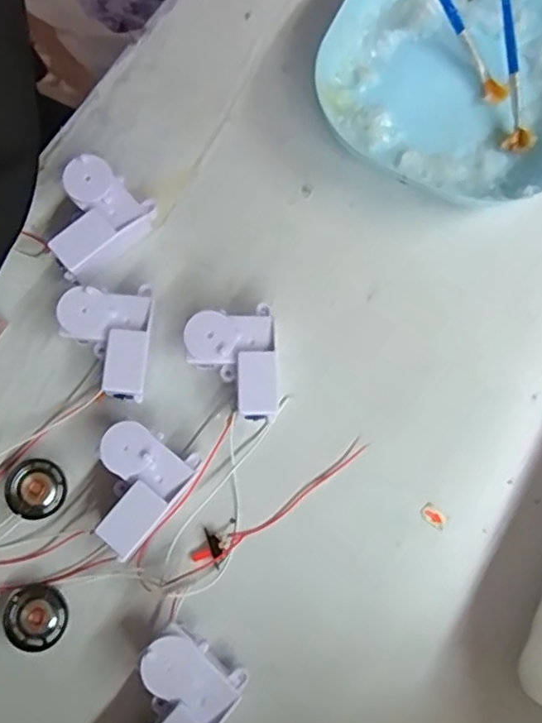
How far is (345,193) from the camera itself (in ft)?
1.01

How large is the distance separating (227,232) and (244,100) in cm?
7.4

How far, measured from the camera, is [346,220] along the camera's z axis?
0.31 metres

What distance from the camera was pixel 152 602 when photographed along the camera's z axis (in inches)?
10.31

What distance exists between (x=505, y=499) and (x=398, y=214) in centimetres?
14.4

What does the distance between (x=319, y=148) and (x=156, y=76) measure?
94 mm

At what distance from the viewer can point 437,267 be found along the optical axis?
0.994 feet

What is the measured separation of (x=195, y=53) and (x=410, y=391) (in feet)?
0.69

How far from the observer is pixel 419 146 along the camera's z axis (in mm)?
315

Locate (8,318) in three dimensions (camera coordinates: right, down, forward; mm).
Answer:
(-125, -20, 284)

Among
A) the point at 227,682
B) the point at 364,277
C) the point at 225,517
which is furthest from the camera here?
the point at 364,277

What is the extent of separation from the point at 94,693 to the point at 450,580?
6.33 inches

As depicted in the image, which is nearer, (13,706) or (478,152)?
(13,706)

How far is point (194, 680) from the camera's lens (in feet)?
0.79

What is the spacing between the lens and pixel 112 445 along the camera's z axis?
0.25 metres

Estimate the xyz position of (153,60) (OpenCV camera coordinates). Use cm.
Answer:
(-6.2, -15.9, 31.7)

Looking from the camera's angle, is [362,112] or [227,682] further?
[362,112]

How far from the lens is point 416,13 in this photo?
32.9cm

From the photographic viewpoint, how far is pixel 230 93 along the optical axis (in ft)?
1.04

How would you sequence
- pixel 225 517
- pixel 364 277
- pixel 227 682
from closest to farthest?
pixel 227 682, pixel 225 517, pixel 364 277

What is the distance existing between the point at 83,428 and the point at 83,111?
16.4 centimetres

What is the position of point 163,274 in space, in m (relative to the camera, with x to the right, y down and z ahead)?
(-0.053, -0.043, 0.295)
